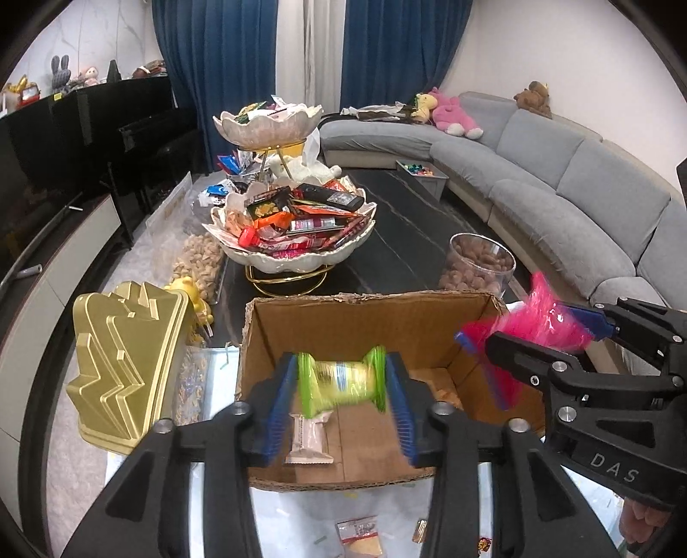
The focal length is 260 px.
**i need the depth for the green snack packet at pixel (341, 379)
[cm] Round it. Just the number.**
11

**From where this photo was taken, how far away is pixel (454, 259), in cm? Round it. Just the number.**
30

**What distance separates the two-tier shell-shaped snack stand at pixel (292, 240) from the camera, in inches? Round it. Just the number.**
15

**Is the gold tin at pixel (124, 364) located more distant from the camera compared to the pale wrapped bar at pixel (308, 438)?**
no

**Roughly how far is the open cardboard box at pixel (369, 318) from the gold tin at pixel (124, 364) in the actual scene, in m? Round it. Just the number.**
0.24

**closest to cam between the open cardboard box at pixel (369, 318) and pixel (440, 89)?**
open cardboard box at pixel (369, 318)

